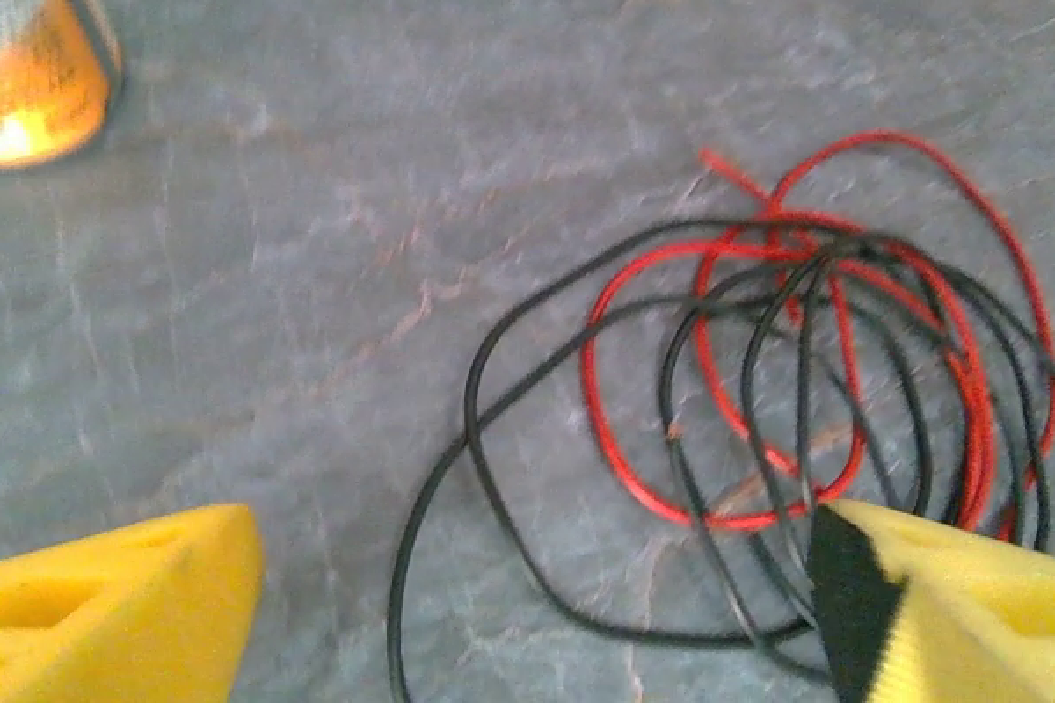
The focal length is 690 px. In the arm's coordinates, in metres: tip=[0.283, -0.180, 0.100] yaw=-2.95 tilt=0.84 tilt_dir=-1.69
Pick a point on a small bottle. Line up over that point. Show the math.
Small bottle: at (43, 48)
Where the gripper would land: (423, 532)
Offset right in the picture: about -0.090 m
Offset up in the picture: about 0.096 m
Picture right, in the arm's axes = (cos(yaw), sin(yaw)) = (cos(-2.95), sin(-2.95)) = (-0.982, -0.190)
Picture up, in the arm's axes = (-sin(yaw), cos(yaw)) = (0.190, -0.982)
Move = offset right * picture right + offset up * picture up = -0.090 * (-0.982, -0.190) + 0.096 * (0.190, -0.982) = (0.107, -0.077) m
Target = tip + move = (0.283, -0.180) + (0.107, -0.077) = (0.390, -0.257) m
Length of the move = sqrt(0.107^2 + (-0.077)^2) = 0.132 m
Already lined up (within 0.02 m)? 0.132 >= 0.02, so no
